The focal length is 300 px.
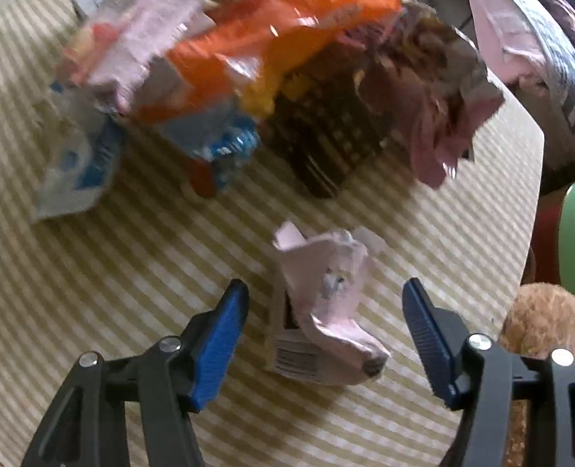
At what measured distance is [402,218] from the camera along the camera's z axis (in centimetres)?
16.7

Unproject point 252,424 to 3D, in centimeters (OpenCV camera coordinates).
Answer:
(-1.9, 9.0, 12.2)

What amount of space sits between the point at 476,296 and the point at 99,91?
0.228 metres

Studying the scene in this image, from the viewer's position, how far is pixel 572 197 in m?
0.208

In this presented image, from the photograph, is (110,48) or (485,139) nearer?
(110,48)

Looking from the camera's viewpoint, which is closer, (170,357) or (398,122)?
(170,357)

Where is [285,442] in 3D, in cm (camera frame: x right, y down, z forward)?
(-0.5, 10.3, 12.2)

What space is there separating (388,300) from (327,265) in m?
0.072

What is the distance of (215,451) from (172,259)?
3.73 inches

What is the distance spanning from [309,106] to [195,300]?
0.341ft

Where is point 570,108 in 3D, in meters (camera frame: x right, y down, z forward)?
(0.435, -0.187, 0.280)

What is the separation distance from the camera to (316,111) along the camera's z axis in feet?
0.432

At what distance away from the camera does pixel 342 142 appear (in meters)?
0.129

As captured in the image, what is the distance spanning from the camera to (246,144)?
11.7cm

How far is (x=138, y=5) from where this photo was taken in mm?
85

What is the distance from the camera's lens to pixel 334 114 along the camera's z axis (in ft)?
0.422

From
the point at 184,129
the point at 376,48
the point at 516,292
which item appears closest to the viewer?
the point at 184,129

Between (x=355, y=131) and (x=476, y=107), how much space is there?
0.280ft

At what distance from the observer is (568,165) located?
1.306 ft

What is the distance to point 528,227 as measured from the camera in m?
0.197

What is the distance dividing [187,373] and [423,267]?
14.0 centimetres

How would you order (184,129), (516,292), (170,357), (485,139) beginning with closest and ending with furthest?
(170,357)
(184,129)
(516,292)
(485,139)

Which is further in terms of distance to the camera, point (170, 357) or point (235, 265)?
point (235, 265)
